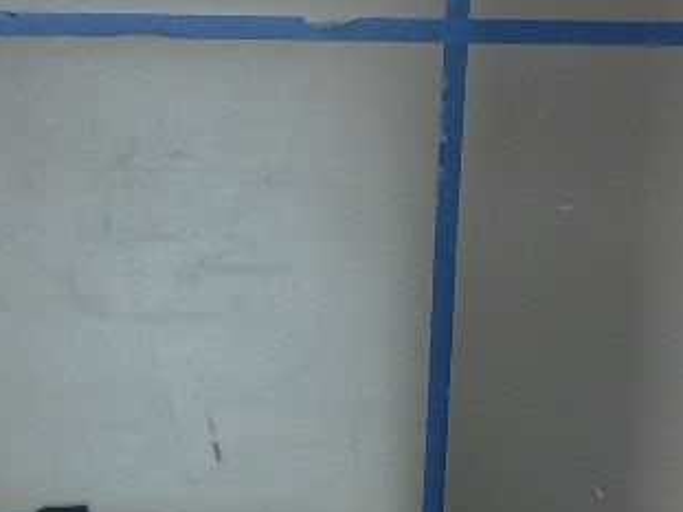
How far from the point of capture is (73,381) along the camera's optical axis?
1.548ft

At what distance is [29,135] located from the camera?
448 mm

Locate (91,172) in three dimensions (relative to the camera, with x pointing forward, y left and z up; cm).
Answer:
(45.0, 11.0, 3.7)

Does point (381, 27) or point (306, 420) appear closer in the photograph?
point (381, 27)

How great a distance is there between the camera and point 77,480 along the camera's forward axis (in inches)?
19.01

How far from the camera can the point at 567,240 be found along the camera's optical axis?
44.8cm

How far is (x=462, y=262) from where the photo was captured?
1.482 feet

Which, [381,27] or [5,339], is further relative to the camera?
[5,339]

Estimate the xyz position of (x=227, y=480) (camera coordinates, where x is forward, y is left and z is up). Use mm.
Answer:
(479, 54, -105)

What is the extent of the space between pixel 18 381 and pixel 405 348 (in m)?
0.179

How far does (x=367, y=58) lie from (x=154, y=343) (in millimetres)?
159

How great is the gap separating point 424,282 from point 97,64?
17.0 cm

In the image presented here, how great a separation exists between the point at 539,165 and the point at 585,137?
0.074ft

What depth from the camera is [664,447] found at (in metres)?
0.466

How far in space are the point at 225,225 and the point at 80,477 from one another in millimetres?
142

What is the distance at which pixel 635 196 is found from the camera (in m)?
0.442

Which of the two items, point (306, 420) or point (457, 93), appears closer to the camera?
point (457, 93)

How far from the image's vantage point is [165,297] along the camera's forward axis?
1.513 ft

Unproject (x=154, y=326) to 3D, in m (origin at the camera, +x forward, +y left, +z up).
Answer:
(0.464, 0.085, -0.032)

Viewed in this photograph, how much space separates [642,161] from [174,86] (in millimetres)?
202

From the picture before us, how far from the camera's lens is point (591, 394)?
1.516 ft
